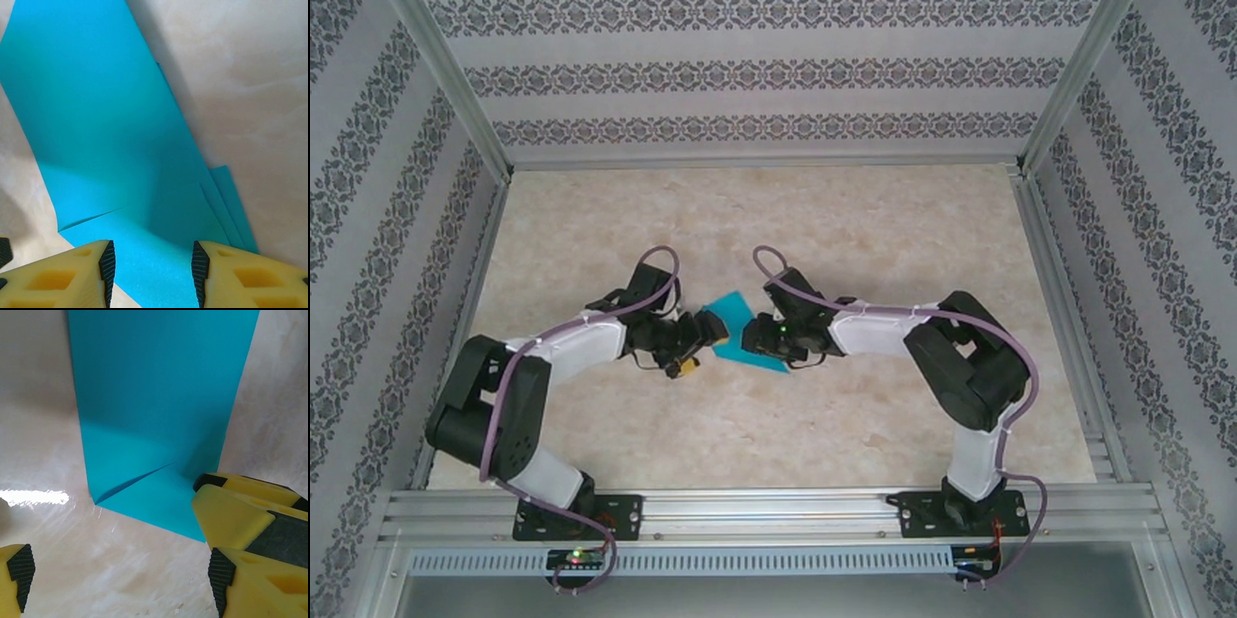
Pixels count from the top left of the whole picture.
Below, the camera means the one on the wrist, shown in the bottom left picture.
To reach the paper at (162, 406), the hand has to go right.
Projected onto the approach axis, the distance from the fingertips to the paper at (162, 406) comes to 53 mm.
